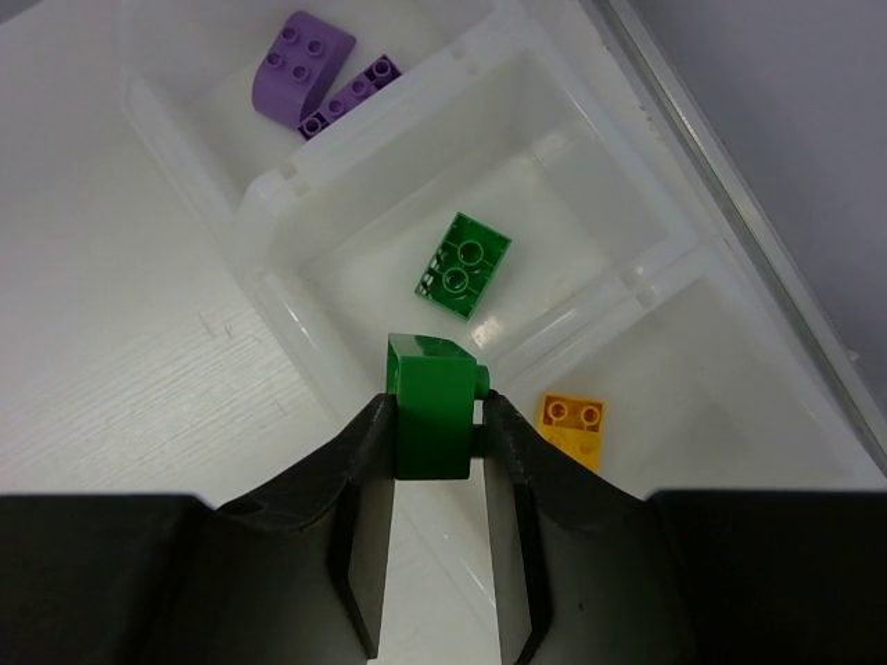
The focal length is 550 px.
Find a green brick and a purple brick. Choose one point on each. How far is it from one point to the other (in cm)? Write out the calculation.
Green brick: at (466, 259), depth ≈ 28.5 cm
Purple brick: at (300, 68), depth ≈ 29.0 cm
Difference in the image plane ≈ 13.6 cm
Depth difference = 29.0 - 28.5 = 0.5 cm
Distance = √(difference in the image plane² + depth difference²) = √(13.6² + 0.5²) = 13.6 cm
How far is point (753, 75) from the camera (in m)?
0.298
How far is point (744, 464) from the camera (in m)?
0.286
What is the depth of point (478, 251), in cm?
28.3
